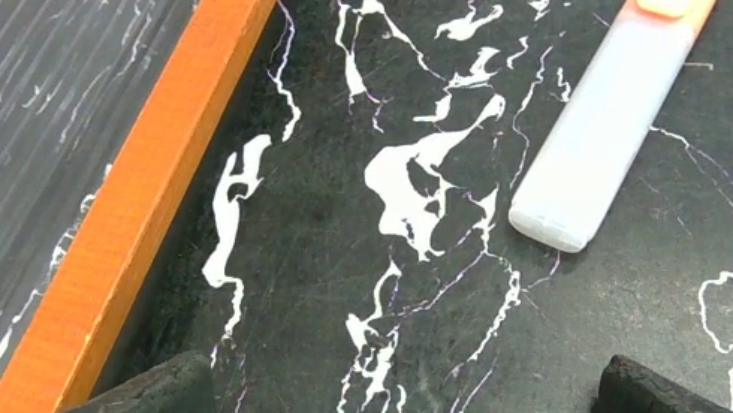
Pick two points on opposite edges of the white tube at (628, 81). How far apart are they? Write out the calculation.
Actual span: about 2.3 cm
Edge pixels: (590, 61), (664, 100)
Apparent span = sqrt((664 - 590)^2 + (100 - 61)^2) = 84 px
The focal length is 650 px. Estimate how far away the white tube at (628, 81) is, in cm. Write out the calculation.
Depth = focal length * actual span / apparent span = 650 * 2.3 / 84 = 17.8 cm
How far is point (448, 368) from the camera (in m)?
0.165
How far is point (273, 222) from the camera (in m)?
0.191
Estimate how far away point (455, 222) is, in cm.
18.2
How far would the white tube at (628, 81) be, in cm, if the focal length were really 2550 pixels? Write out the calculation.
Depth = focal length * actual span / apparent span = 2550 * 2.3 / 84 = 69.8 cm
